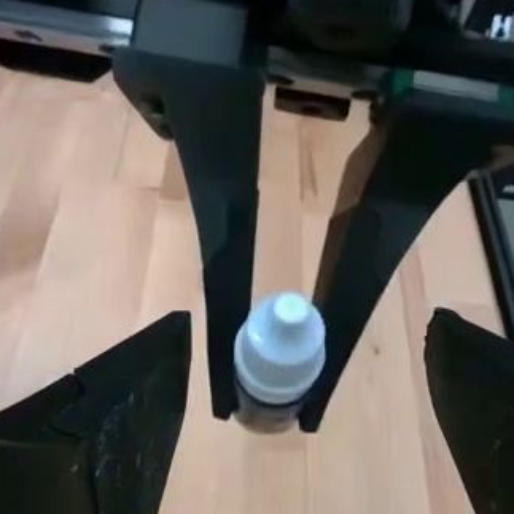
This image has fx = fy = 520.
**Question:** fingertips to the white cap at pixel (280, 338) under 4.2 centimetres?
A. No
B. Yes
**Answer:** B

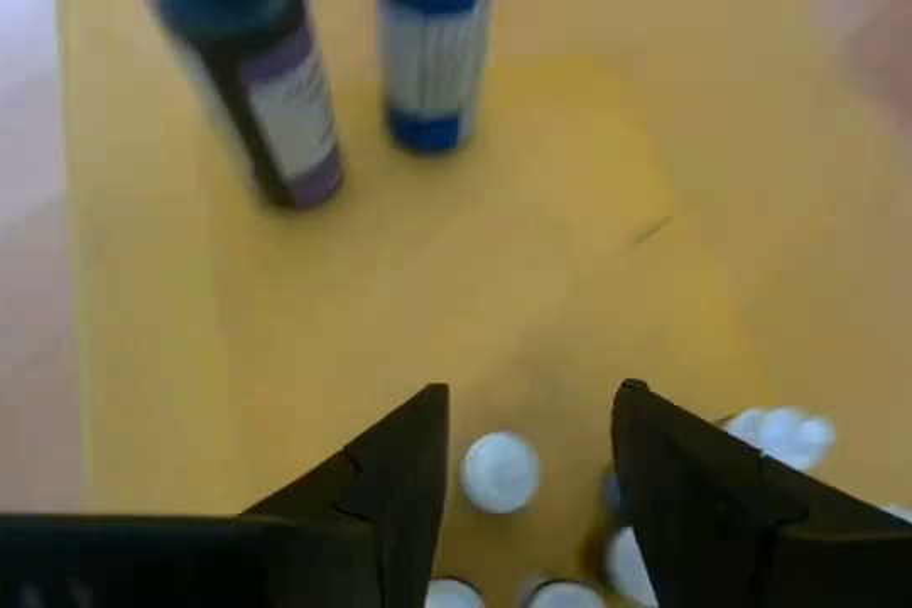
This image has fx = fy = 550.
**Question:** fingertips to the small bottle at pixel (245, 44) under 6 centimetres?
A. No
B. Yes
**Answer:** A

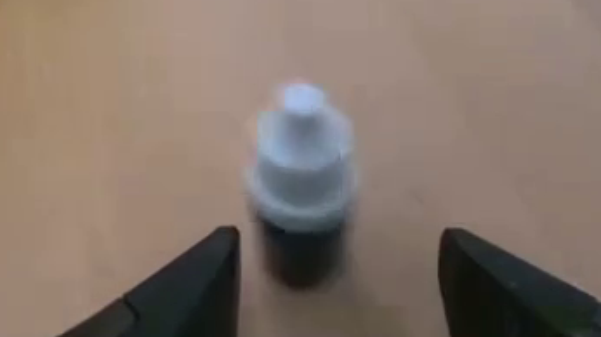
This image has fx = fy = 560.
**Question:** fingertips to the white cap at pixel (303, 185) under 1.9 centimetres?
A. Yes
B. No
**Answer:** B

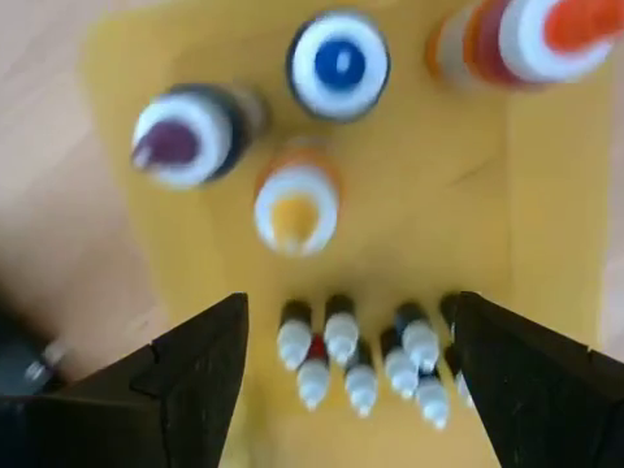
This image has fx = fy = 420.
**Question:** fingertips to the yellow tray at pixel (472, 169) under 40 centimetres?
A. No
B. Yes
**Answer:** B

